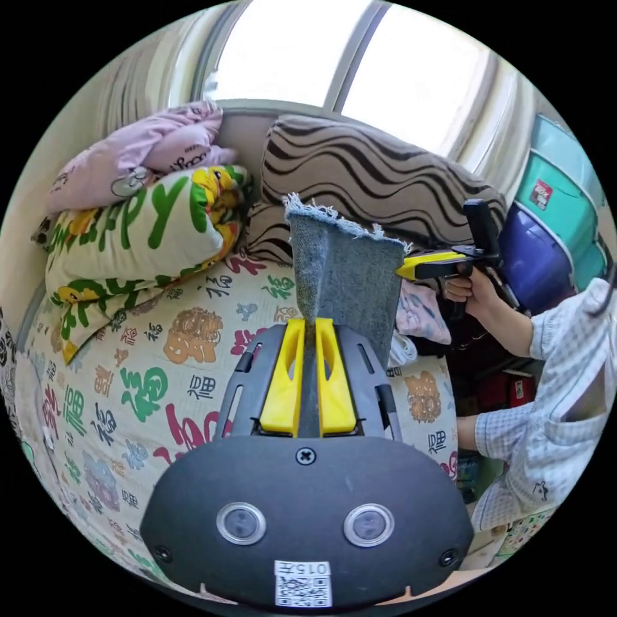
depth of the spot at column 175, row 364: 0.398 metres
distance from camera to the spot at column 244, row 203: 0.671 metres
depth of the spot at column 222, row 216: 0.569 metres
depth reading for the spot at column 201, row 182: 0.327 metres
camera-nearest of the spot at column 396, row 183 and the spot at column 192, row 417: the spot at column 192, row 417
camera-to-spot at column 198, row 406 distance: 0.361 metres
